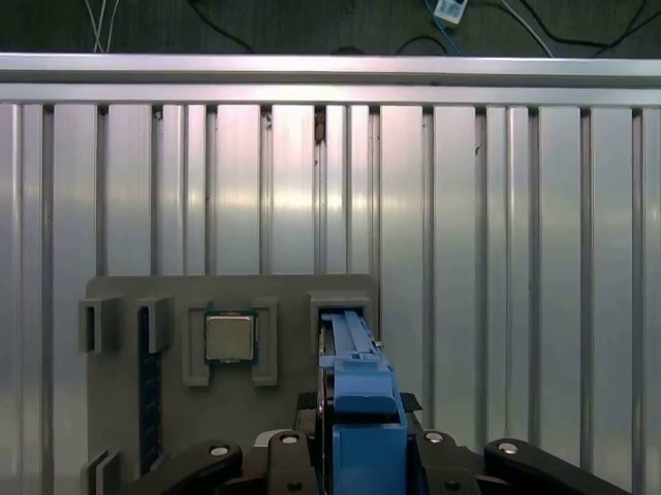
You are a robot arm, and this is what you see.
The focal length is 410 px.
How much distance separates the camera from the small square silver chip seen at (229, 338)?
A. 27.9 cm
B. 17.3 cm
A.
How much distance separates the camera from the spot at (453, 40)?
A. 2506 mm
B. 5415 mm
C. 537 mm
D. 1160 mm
D.
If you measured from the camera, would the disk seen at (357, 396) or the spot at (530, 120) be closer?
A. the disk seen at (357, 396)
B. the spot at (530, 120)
A.
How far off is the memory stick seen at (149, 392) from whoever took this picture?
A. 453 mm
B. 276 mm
B.
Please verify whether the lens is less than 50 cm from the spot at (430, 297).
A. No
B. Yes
B.
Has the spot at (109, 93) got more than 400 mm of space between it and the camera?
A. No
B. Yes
A.
